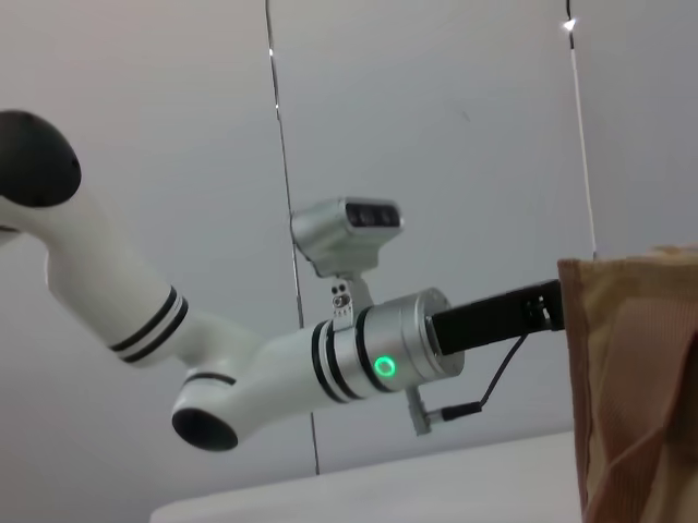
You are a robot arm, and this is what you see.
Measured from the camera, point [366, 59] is 33 in away.
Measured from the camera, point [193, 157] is 32 in away.
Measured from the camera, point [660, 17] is 31 in away.
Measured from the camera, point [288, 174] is 32 in away.
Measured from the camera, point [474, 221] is 33 in away.
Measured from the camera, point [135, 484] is 32 in away.
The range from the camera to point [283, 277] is 32 in.
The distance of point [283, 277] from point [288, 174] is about 5 in.
